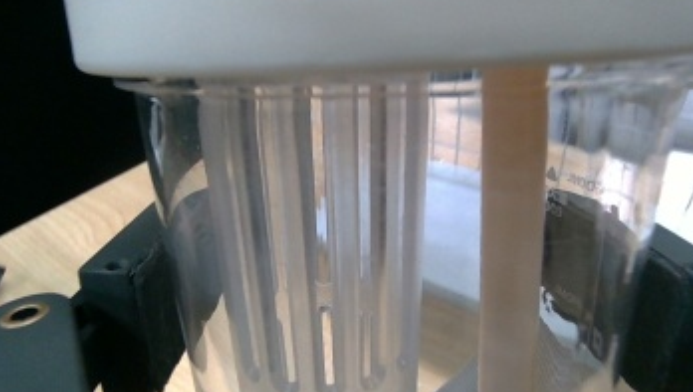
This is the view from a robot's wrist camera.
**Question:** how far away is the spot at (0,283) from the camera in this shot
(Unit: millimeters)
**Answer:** Its depth is about 350 millimeters.

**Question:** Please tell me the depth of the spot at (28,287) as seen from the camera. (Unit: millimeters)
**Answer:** About 343 millimeters.

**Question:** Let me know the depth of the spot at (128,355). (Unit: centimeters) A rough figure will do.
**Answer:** The spot at (128,355) sits about 8 centimeters away.

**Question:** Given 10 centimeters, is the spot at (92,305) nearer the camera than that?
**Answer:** Yes

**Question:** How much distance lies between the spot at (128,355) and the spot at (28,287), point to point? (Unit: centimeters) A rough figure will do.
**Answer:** They're about 34 centimeters apart.

